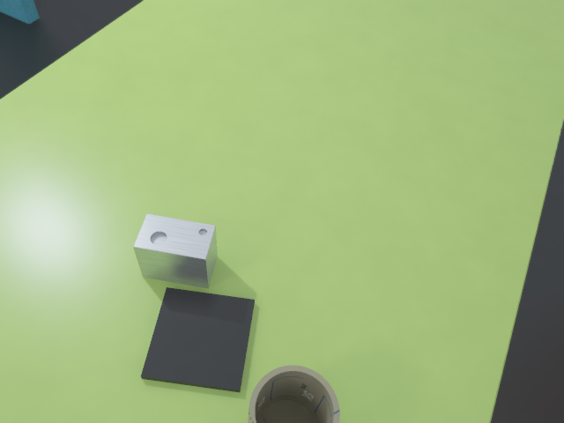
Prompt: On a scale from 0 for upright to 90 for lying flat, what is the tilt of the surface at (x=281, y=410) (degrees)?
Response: 90 deg

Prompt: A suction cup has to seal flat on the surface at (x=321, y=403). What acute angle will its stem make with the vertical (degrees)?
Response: 89 deg

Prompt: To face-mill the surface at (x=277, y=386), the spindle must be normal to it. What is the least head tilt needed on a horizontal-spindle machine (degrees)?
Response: 1 deg

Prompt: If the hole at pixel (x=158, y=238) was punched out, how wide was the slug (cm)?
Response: 1.7 cm

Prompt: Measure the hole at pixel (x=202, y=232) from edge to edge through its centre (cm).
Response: 0.8 cm

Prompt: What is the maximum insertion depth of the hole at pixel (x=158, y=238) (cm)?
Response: 0.5 cm

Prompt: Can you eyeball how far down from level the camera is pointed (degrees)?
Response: 53 deg

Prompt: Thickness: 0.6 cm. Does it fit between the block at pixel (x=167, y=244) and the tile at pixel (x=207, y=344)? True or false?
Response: true

